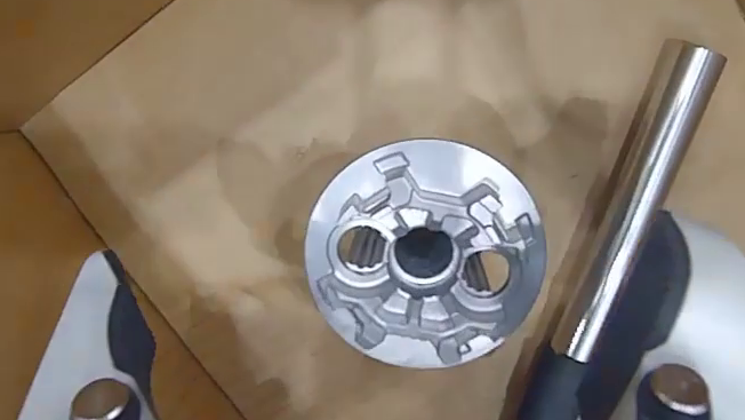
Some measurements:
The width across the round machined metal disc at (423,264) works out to 5.9 cm.
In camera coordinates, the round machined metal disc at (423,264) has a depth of 13.8 cm.
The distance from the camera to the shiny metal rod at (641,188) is 17.5 cm.
